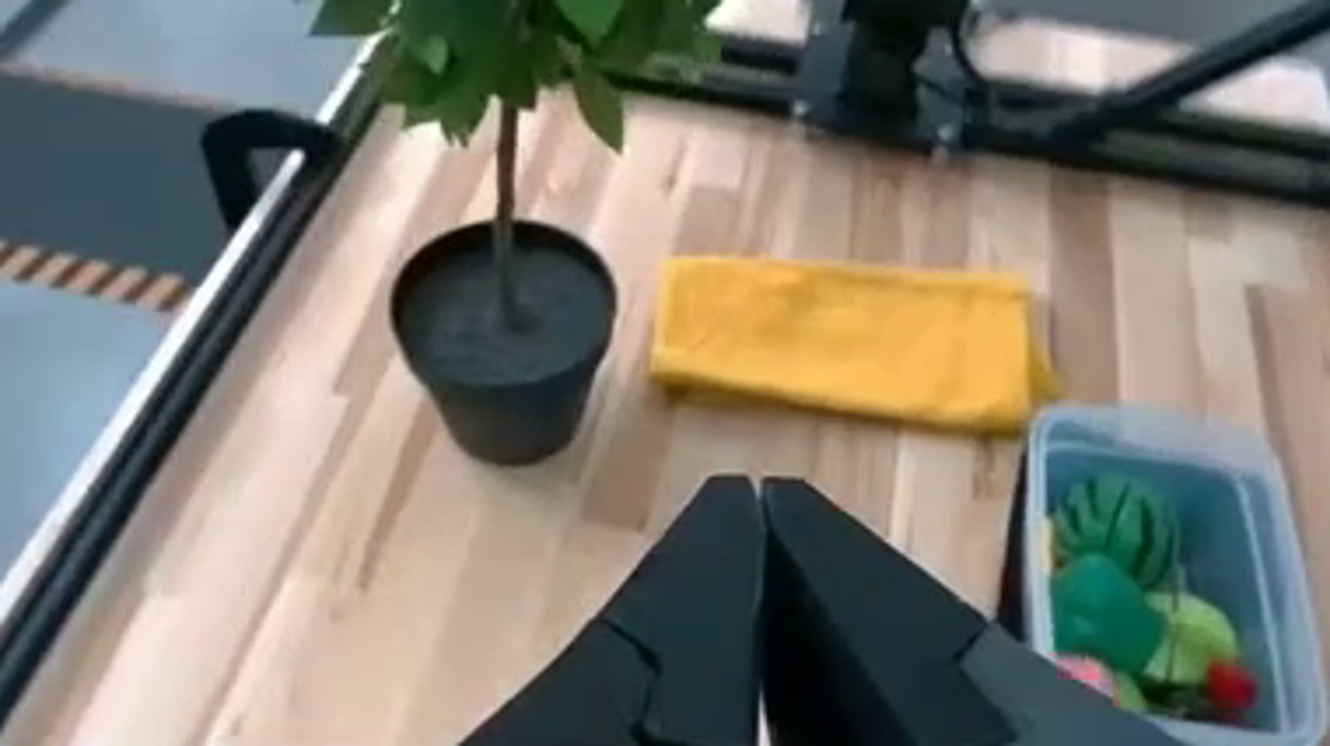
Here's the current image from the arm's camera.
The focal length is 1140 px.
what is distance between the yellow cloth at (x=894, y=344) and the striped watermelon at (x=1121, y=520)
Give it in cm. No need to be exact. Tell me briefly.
That's roughly 19cm.
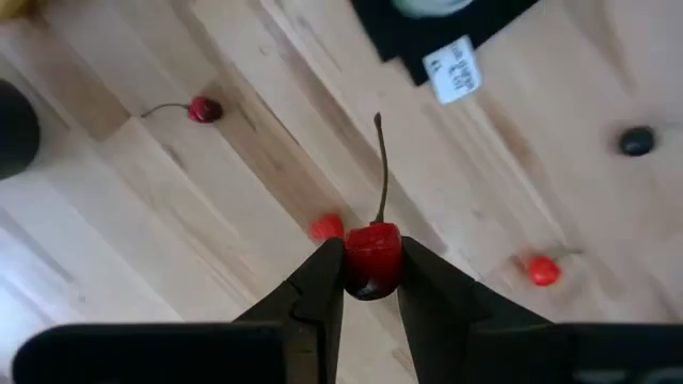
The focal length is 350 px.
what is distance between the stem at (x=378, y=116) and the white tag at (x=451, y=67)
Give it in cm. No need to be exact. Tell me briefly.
That's roughly 7cm.
